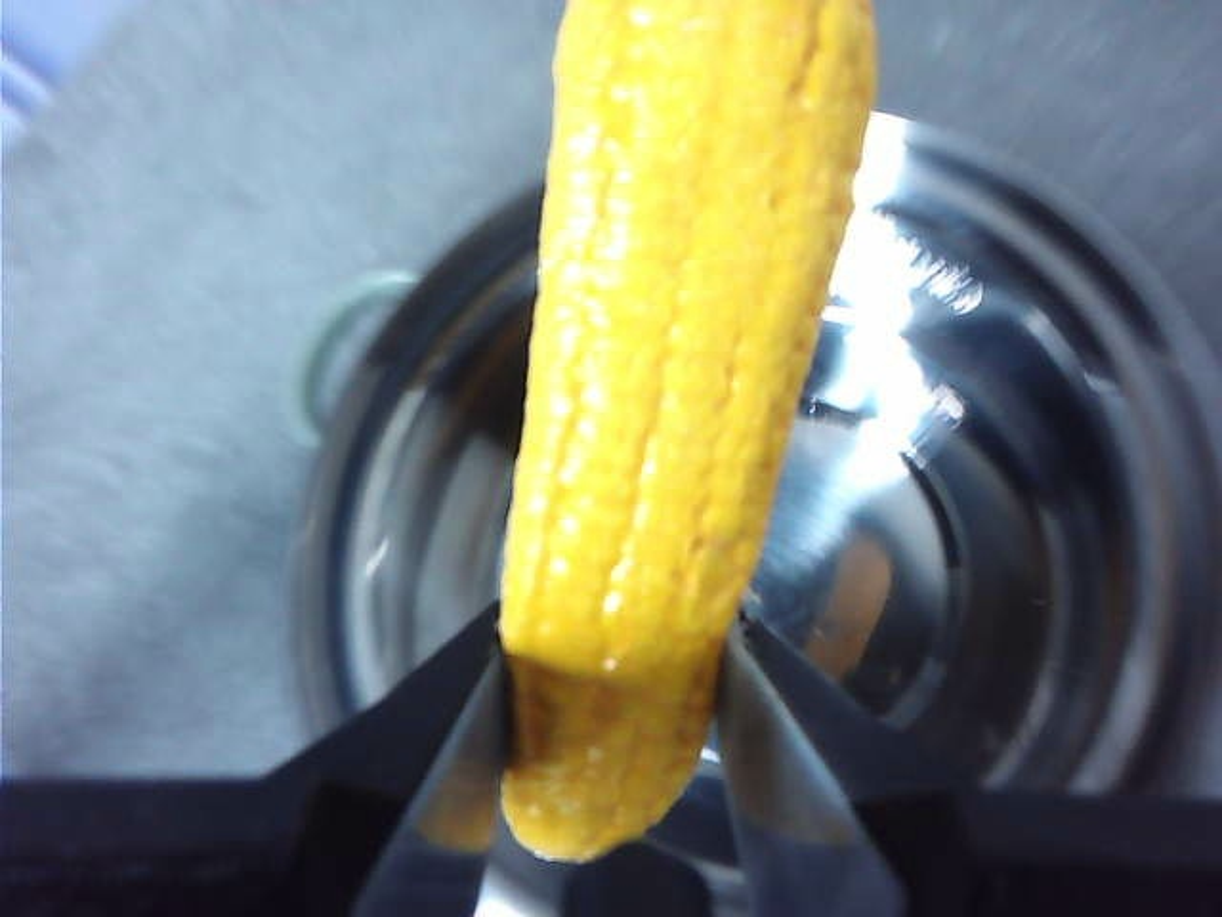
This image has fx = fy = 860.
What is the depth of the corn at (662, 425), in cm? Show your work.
Physical size ≈ 3.2 cm
Opposite edges: (526, 411), (788, 438)
Size in pixels = √((788 − 526)² + (438 − 411)²) = 263 px
Distance = focal length × physical size ÷ size in pixels = 860 × 3.2 ÷ 263 = 10.5 cm
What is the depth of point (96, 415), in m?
0.48
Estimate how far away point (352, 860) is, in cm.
6.5
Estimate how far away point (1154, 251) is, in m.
0.33
